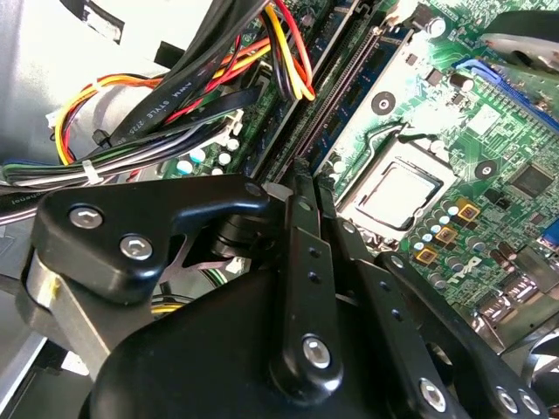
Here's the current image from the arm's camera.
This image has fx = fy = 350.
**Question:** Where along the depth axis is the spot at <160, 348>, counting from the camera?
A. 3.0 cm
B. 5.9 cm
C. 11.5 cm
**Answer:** B

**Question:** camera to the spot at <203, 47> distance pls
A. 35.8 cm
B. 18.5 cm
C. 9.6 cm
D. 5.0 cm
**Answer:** C

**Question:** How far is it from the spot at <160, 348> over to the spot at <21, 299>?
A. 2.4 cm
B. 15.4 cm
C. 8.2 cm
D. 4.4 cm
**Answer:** D

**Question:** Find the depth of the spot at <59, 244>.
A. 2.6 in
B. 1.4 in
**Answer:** A

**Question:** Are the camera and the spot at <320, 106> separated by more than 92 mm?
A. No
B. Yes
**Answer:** B

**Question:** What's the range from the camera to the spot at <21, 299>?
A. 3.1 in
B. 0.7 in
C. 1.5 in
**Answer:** A

